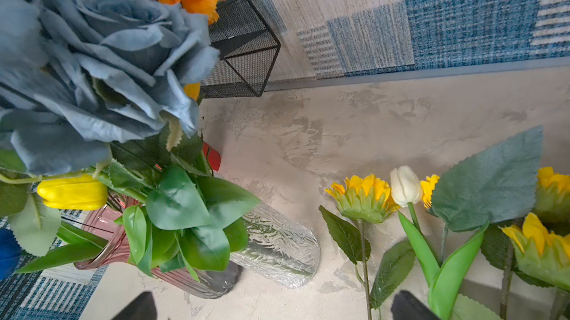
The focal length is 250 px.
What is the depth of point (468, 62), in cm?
39.4
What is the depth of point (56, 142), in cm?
12.9
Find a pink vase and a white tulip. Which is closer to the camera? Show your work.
Pink vase: at (216, 282), depth ≈ 39.5 cm
White tulip: at (407, 192), depth ≈ 29.0 cm
Compare the depths: 29.0 < 39.5
Answer: white tulip
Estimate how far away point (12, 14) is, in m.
0.085
